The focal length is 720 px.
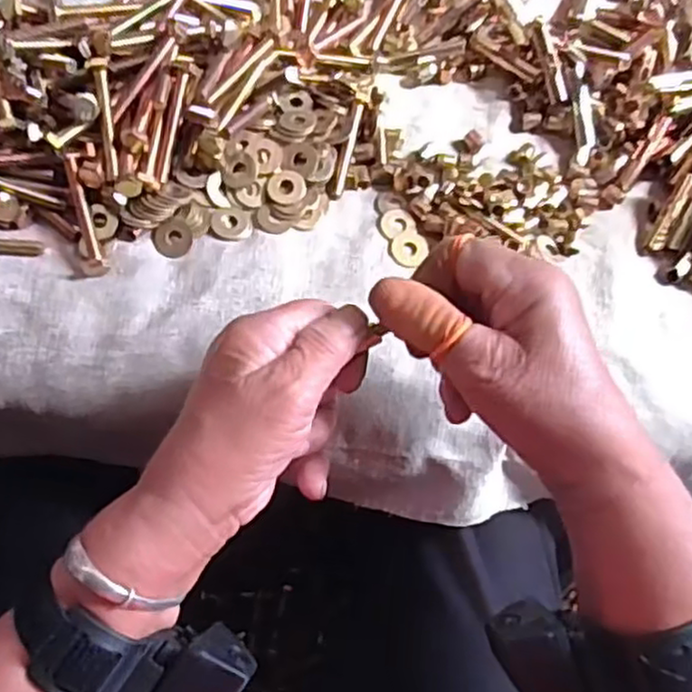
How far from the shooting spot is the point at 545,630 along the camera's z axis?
0.300 m

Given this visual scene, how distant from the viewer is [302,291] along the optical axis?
40.6 centimetres

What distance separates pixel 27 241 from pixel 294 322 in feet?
0.598

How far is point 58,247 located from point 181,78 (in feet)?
0.374

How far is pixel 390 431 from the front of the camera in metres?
0.394

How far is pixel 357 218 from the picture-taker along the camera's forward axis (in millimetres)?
433

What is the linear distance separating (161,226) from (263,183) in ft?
0.208

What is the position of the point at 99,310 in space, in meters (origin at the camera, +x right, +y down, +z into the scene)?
(-0.134, -0.018, 0.382)

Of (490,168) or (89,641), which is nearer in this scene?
(89,641)

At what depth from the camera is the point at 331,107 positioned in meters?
0.446

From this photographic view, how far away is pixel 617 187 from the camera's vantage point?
0.454m

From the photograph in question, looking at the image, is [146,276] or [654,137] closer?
[146,276]

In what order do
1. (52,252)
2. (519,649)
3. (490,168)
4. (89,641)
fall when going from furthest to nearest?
(490,168), (52,252), (519,649), (89,641)

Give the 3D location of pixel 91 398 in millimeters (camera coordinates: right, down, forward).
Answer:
(-137, 29, 374)

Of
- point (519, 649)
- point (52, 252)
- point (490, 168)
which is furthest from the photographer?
point (490, 168)

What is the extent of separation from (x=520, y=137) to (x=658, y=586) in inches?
11.26

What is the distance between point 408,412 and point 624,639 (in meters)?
0.153

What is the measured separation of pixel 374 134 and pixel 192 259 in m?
0.135

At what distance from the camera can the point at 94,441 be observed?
0.416 meters

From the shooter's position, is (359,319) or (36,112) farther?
(36,112)

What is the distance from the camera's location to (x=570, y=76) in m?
0.460

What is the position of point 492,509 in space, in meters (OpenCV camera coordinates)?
(0.084, 0.098, 0.423)

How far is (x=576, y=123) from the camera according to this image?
0.461 m
